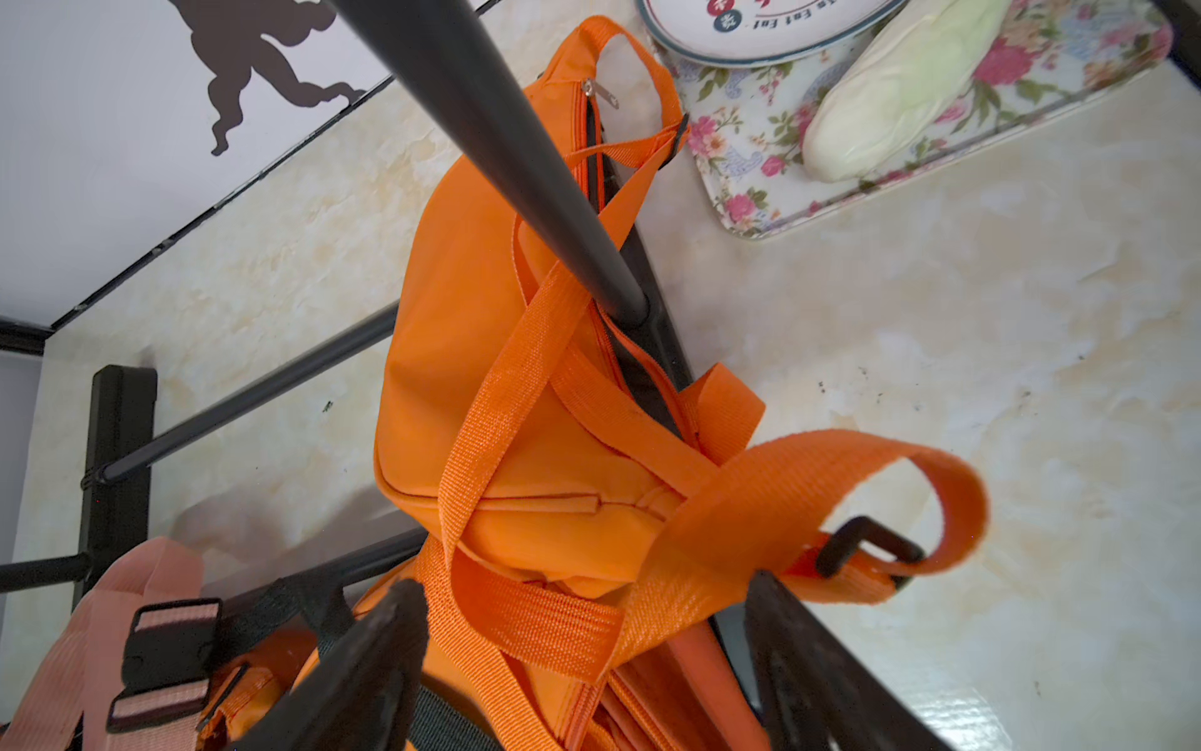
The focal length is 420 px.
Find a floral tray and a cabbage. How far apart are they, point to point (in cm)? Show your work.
Floral tray: at (1069, 48), depth ~ 23.1 cm
Cabbage: at (911, 71), depth ~ 22.6 cm
Gap across the image ~ 9.2 cm
Depth gap = 23.1 - 22.6 = 0.5 cm
Straight-line distance = sqrt(gap across the image**2 + depth gap**2) = sqrt(9.2**2 + 0.5**2) = 9.2 cm
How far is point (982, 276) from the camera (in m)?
0.227
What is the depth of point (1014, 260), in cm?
22.4
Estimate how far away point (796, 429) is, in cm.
24.3
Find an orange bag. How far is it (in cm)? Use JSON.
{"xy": [602, 527], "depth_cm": 16.0}
